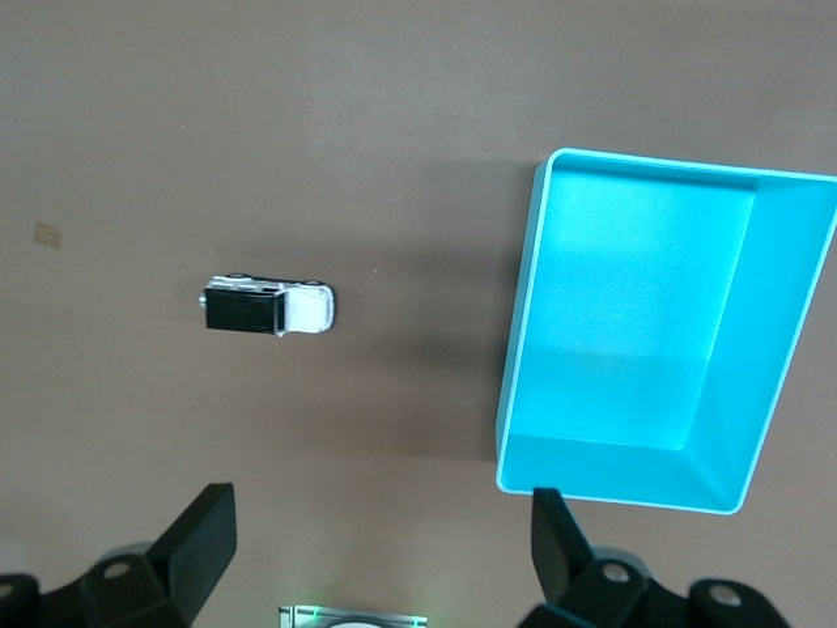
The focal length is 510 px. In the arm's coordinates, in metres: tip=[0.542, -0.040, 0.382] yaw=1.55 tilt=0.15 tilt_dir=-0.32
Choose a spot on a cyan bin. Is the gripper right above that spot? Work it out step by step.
Cyan bin: pixel (785, 342)
Spot straight below the gripper: (422, 280)
Gap right in the picture ~ 0.322 m
Gap up in the picture ~ -0.040 m
Picture right, in the arm's axes = (cos(yaw), sin(yaw)) = (cos(1.55), sin(1.55)) = (0.021, 1.000)
Picture up, in the arm's axes = (-sin(yaw), cos(yaw)) = (-1.000, 0.021)
Move = gap right * picture right + gap up * picture up = 0.322 * (0.021, 1.000) + (-0.040) * (-1.000, 0.021) = (0.047, 0.321) m
Target = tip + move = (0.542, -0.040) + (0.047, 0.321) = (0.589, 0.281) m
Length of the move = sqrt(0.047**2 + 0.321**2) = 0.324 m
Lined up (within 0.02 m)? 0.324 >= 0.02, so no
